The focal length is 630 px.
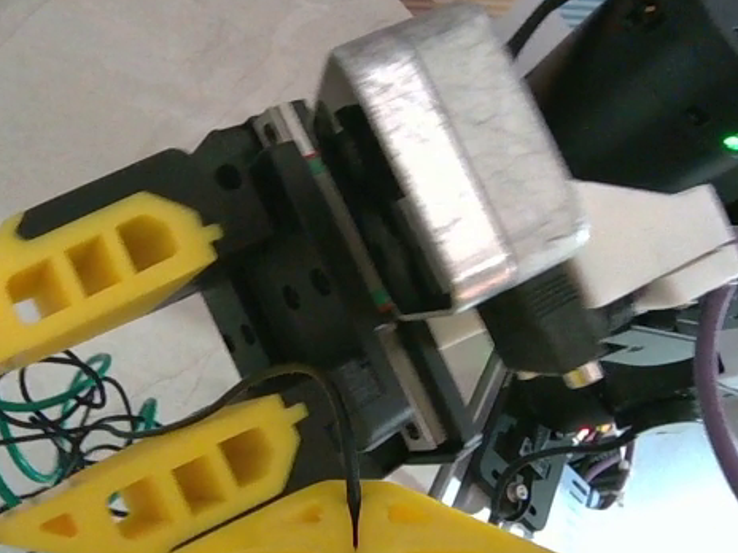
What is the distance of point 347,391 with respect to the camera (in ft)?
0.441

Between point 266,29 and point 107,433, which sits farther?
point 266,29

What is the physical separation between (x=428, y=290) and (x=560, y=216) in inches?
0.84

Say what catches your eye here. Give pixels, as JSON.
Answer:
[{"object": "black wire", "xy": [349, 461]}]

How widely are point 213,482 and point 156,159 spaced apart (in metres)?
0.068

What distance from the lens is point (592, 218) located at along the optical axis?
9.7 cm

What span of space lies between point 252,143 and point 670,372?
0.302m

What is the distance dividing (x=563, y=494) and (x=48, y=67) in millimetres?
445

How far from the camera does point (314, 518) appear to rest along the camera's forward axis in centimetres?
7.9

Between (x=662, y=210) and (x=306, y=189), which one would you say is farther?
(x=306, y=189)

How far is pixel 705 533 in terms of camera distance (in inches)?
21.69

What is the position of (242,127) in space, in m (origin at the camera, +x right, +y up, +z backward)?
(-0.030, 0.036, -0.149)

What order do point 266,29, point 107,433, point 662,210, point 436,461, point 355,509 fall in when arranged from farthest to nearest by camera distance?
point 266,29, point 107,433, point 436,461, point 662,210, point 355,509

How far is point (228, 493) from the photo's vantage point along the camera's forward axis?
0.124 meters

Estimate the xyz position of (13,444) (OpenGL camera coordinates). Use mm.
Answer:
(-153, -72, -263)

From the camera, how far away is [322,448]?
0.132 m

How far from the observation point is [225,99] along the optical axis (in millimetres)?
416

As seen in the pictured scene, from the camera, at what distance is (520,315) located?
0.098 m
